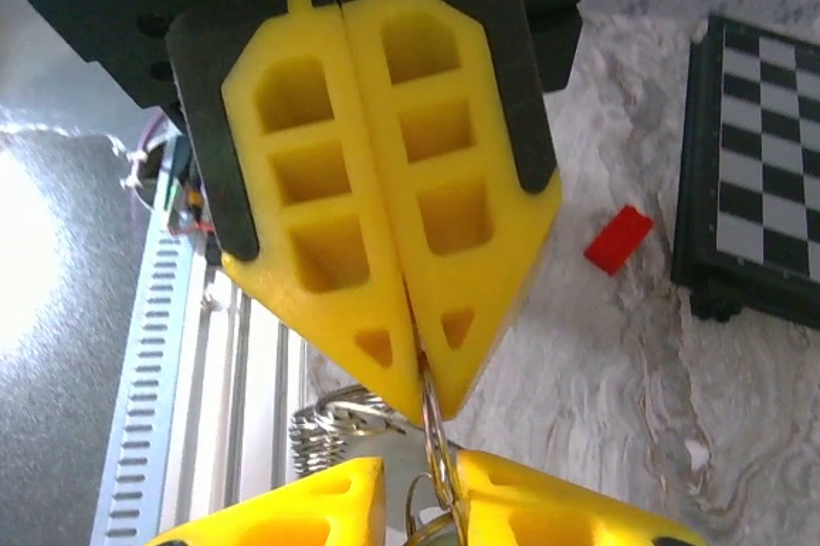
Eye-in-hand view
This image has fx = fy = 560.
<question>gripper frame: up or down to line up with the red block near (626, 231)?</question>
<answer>Down.</answer>
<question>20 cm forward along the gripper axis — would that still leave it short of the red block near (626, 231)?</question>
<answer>Yep.</answer>
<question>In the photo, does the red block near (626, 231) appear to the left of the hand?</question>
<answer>Nope.</answer>
